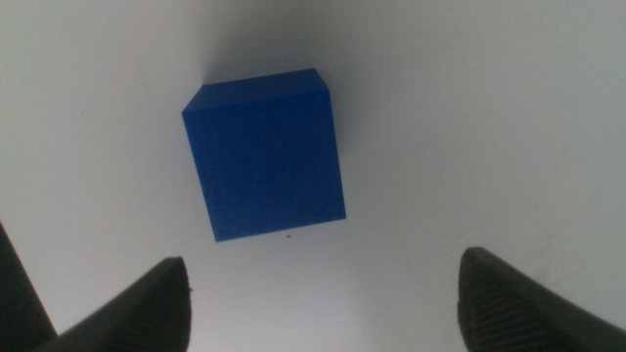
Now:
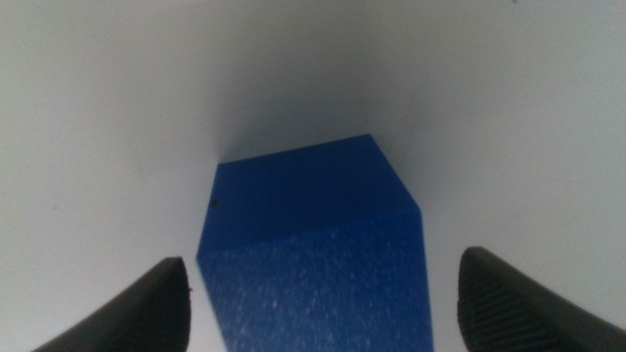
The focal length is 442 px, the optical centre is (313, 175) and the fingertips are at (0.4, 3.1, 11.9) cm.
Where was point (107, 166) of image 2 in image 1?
[122, 83]
